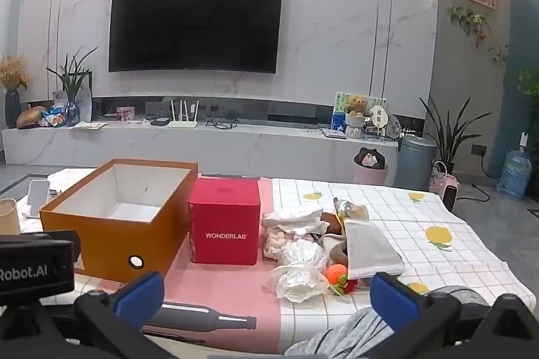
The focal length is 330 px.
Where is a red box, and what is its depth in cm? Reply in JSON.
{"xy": [224, 207], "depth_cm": 50.2}
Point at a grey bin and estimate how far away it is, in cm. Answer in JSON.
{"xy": [416, 152], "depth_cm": 182.8}
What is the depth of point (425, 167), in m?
1.851
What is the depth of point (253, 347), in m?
0.427
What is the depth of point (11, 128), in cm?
198.3
